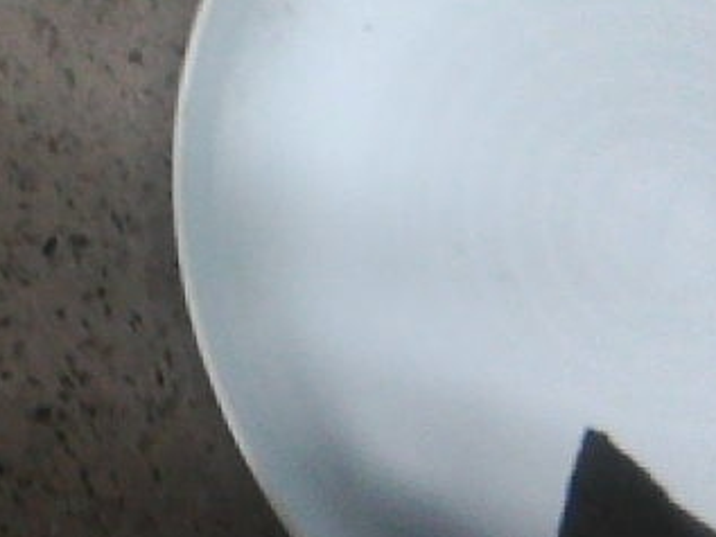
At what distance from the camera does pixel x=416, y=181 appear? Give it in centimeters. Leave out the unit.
20.9
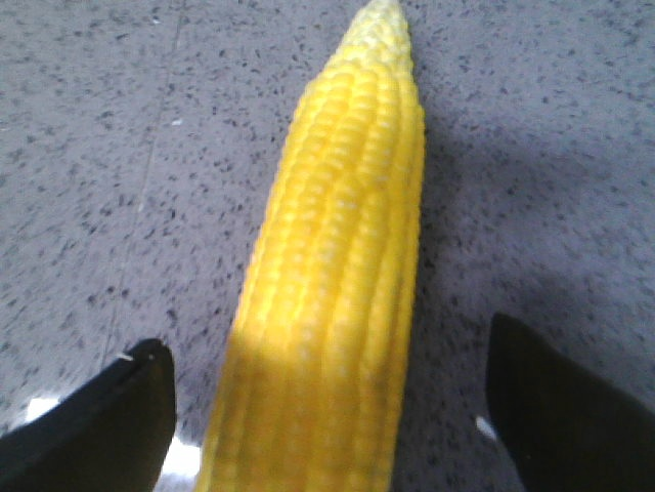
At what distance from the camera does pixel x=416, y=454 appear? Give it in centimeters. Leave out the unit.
15.8
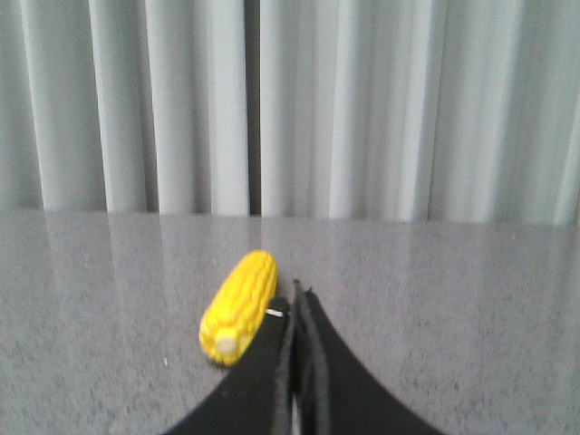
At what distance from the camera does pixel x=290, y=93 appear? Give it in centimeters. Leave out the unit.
69.0
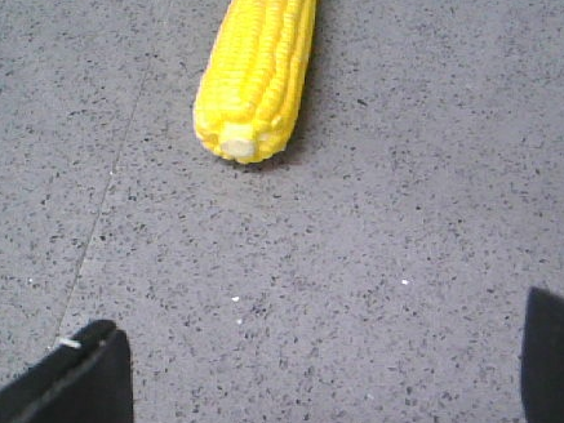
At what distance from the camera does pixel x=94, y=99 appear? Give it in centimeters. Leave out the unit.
35.3
